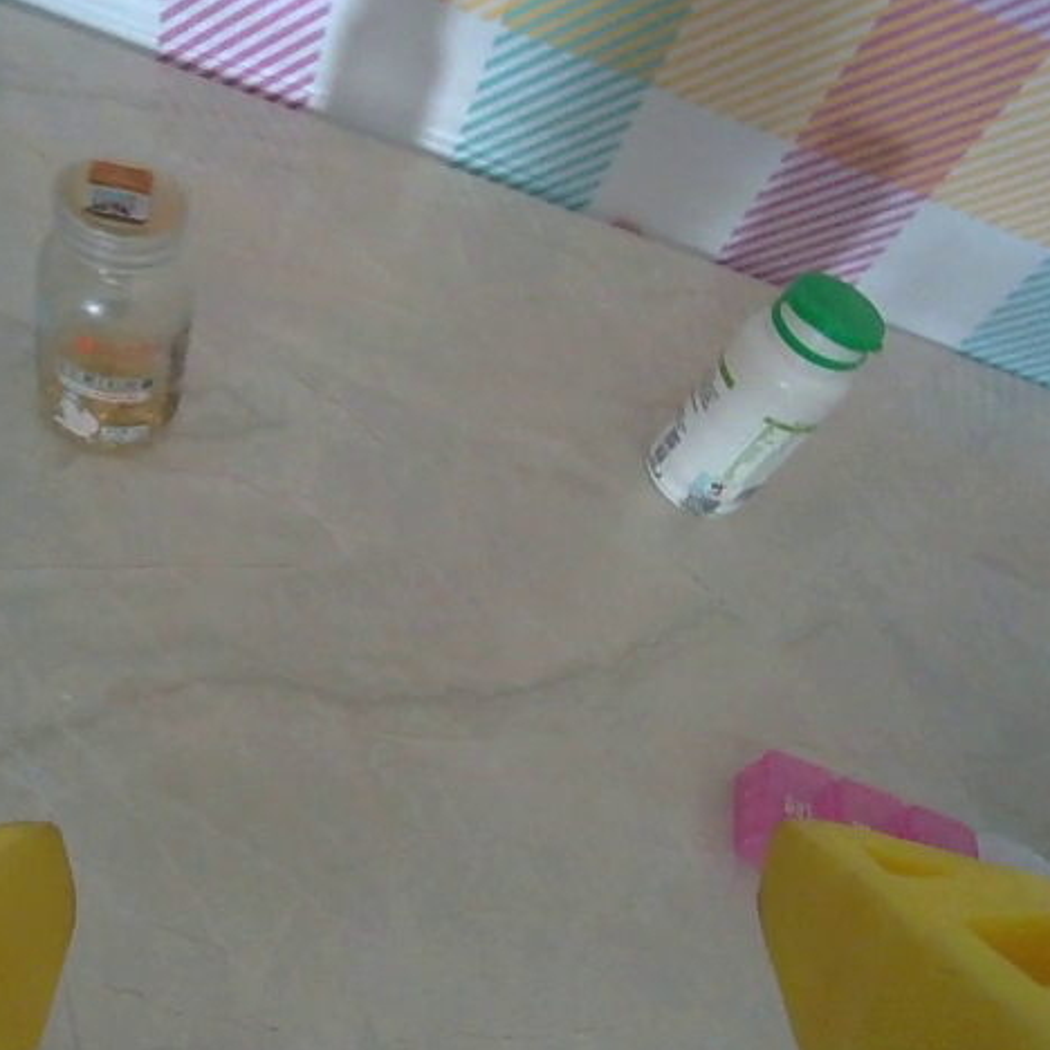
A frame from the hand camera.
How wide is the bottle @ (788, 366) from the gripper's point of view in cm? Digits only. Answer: 4.5
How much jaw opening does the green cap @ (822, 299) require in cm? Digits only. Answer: 3.9
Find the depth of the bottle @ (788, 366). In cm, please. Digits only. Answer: 33.4
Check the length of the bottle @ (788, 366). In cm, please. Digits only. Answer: 11.0
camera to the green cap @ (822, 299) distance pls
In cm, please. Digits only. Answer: 33.1
